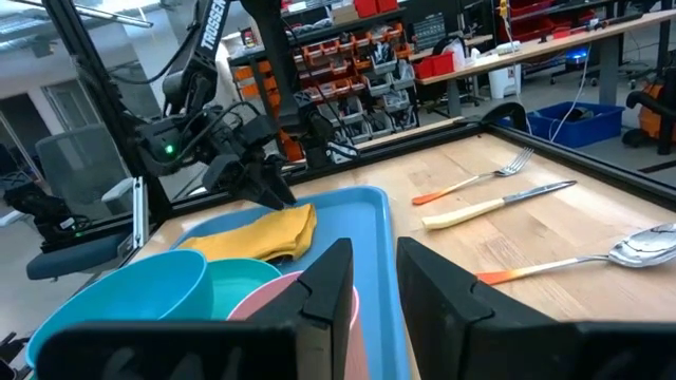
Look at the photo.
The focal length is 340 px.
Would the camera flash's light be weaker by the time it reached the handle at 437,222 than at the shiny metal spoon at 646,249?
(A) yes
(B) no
A
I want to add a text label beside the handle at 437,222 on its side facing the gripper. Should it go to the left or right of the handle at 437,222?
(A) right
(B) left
B
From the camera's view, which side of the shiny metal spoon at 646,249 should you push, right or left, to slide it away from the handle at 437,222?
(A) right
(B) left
B
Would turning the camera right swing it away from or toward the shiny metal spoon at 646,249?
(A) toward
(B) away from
A
